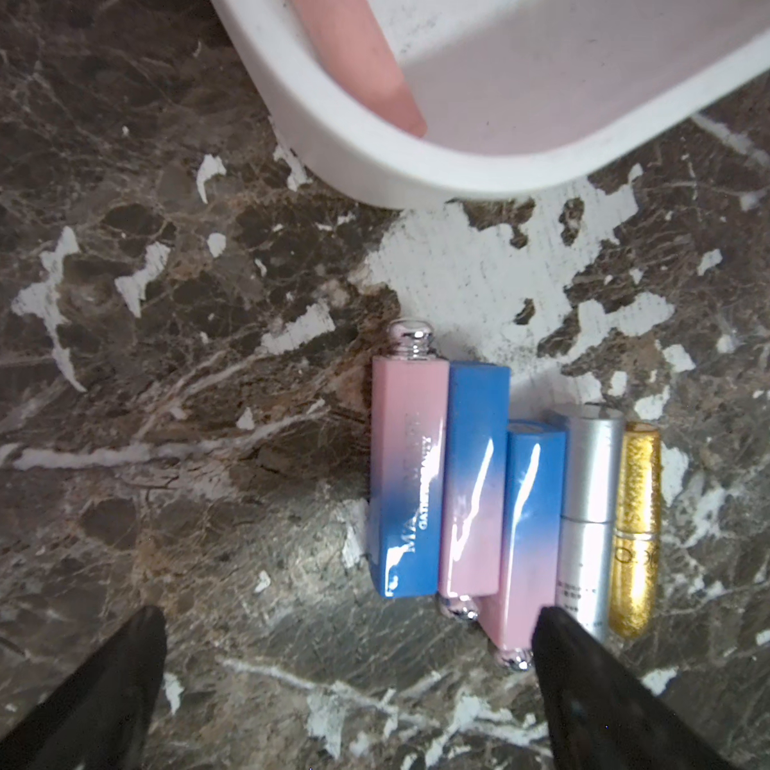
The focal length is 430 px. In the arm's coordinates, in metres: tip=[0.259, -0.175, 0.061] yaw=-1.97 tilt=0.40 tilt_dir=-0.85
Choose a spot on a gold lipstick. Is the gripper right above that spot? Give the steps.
Gold lipstick: at (636, 538)
Going straight down, the gripper lands at: (322, 523)
Offset right in the image ≈ 0.104 m
Offset up in the image ≈ -0.006 m
Image right, in the arm's axes = (cos(yaw), sin(yaw)) = (cos(-1.97), sin(-1.97)) = (-0.389, -0.921)
Image up, in the arm's axes = (-sin(yaw), cos(yaw)) = (0.921, -0.389)
Move = offset right × image right + offset up × image up = 0.104 × (-0.389, -0.921) + (-0.006) × (0.921, -0.389) = (-0.046, -0.093) m
Goal = tip + move = (0.259, -0.175) + (-0.046, -0.093) = (0.213, -0.268) m
Length of the move = √((-0.046)² + (-0.093)²) = 0.104 m
Lined up (within 0.02 m)? 0.104 ≥ 0.02, so no
